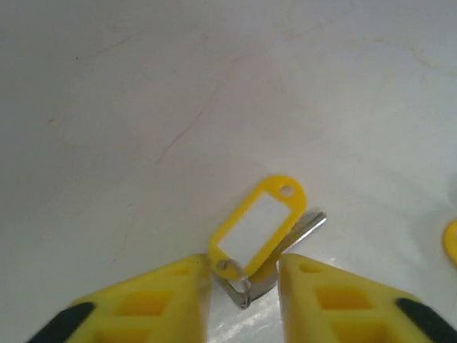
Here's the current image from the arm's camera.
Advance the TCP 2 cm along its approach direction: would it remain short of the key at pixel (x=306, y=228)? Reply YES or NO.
YES.
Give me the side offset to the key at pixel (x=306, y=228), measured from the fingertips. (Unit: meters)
Right 0.027 m.
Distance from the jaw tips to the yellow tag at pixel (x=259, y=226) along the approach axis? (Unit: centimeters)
Around 3.5 cm.
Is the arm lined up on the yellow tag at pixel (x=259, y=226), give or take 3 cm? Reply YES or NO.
YES.
